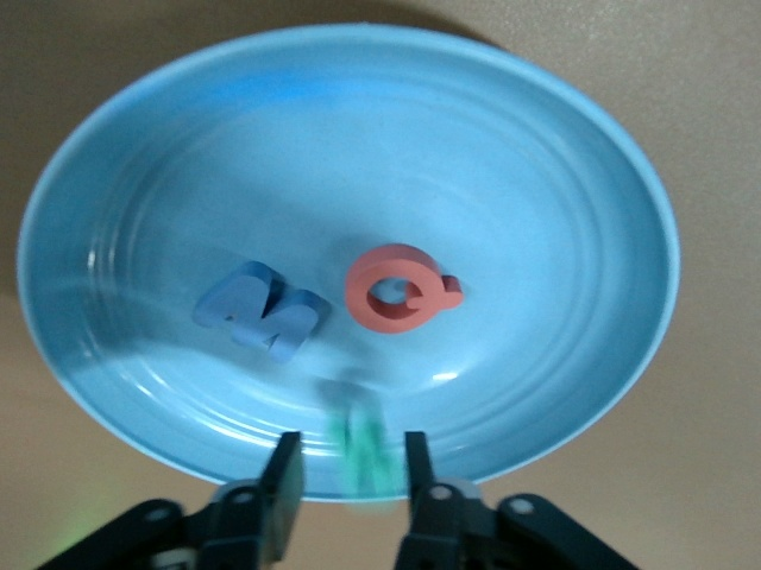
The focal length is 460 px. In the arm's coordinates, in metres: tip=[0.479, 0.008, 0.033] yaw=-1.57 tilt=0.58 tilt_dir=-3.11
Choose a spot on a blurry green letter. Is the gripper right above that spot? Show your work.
Blurry green letter: at (360, 445)
Spot straight below the gripper: (354, 394)
Error right in the picture ≈ 0.002 m
Error up in the picture ≈ -0.025 m
Picture right, in the arm's axes = (cos(yaw), sin(yaw)) = (cos(-1.57), sin(-1.57)) = (0.001, -1.000)
Picture up, in the arm's axes = (-sin(yaw), cos(yaw)) = (1.000, 0.001)
Move = error right × picture right + error up × picture up = 0.002 × (0.001, -1.000) + (-0.025) × (1.000, 0.001) = (-0.025, -0.002) m
Goal = tip + move = (0.479, 0.008) + (-0.025, -0.002) = (0.454, 0.006) m
Length of the move = √((-0.025)² + (-0.002)²) = 0.025 m
Lined up (within 0.02 m)? 0.025 ≥ 0.02, so no
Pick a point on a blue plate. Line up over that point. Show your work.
Blue plate: at (571, 154)
Spot straight below the gripper: (354, 394)
Error right in the picture ≈ 0.059 m
Error up in the picture ≈ 0.102 m
Picture right, in the arm's axes = (cos(yaw), sin(yaw)) = (cos(-1.57), sin(-1.57)) = (0.001, -1.000)
Picture up, in the arm's axes = (-sin(yaw), cos(yaw)) = (1.000, 0.001)
Move = error right × picture right + error up × picture up = 0.059 × (0.001, -1.000) + 0.102 × (1.000, 0.001) = (0.102, -0.059) m
Goal = tip + move = (0.479, 0.008) + (0.102, -0.059) = (0.581, -0.051) m
Length of the move = √(0.102² + (-0.059)²) = 0.118 m
Lined up before moving (within 0.02 m)? 0.118 ≥ 0.02, so no
